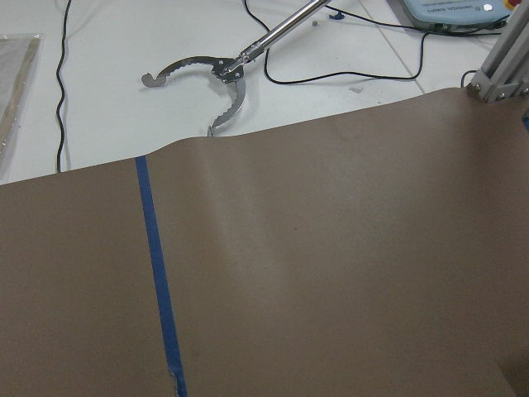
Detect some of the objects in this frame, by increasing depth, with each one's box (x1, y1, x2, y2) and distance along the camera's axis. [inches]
- blue tape strip: [136, 156, 188, 397], 11.1 in
- brown paper sheet: [0, 89, 529, 397], 13.0 in
- metal claw grabber tool: [142, 0, 331, 136], 21.9 in
- clear plastic bag: [0, 34, 41, 160], 23.4 in

